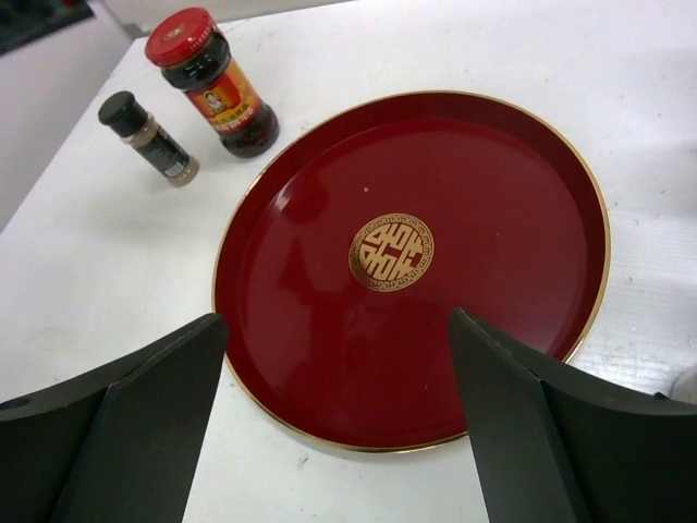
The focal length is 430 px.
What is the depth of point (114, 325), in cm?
41.8
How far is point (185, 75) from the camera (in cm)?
36.7
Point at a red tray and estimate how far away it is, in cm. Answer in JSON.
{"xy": [425, 204], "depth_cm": 35.2}
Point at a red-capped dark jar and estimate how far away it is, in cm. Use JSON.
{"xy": [187, 44], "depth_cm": 35.2}
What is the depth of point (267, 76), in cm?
52.3
